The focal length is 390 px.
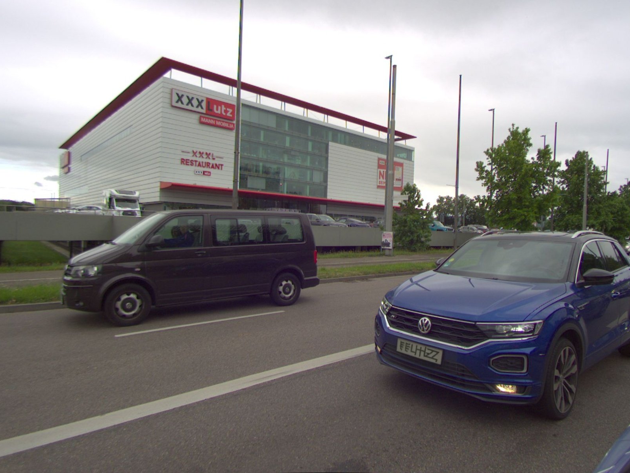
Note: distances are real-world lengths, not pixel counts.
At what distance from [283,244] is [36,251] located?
117 ft

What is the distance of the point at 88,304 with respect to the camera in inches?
244

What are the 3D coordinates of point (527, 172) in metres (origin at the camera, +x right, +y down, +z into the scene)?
(17.45, -5.01, 31.53)

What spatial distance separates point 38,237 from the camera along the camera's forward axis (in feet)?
62.9

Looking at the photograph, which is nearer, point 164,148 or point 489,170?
point 489,170

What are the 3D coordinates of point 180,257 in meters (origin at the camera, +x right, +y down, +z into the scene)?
(-2.35, 0.35, 6.93)

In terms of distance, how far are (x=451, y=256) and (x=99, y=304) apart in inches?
209

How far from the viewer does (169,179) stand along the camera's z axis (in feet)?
233

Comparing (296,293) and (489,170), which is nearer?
(296,293)

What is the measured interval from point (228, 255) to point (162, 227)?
1.26m

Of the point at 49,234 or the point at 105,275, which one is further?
the point at 49,234

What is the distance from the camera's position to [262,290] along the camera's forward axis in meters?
7.90

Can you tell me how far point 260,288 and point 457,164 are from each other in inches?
828

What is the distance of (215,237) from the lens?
24.0ft

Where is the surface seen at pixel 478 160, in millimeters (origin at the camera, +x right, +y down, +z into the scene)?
(14309, -6401, 33627)

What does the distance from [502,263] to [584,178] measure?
46.4 meters

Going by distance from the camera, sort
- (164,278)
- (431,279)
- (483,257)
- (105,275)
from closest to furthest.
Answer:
1. (431,279)
2. (483,257)
3. (105,275)
4. (164,278)

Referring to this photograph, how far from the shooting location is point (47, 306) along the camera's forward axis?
25.7 ft

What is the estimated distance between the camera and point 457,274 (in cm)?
428

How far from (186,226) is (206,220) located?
0.43m

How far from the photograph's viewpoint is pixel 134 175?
81.1 meters

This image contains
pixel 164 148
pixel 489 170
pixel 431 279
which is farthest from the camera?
pixel 164 148

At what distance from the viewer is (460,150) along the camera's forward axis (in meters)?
25.3
